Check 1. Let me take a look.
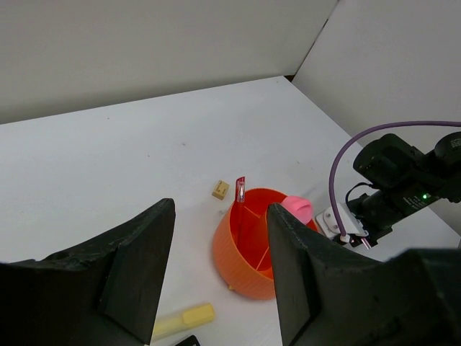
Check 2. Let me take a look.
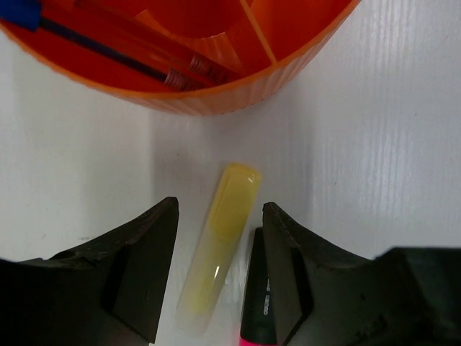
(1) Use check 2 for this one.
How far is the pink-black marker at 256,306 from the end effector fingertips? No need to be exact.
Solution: Around 77 millimeters.
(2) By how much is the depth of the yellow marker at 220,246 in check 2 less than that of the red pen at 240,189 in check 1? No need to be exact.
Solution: 211 millimeters.
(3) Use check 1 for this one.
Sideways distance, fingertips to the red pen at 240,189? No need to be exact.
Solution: Right by 18 millimeters.
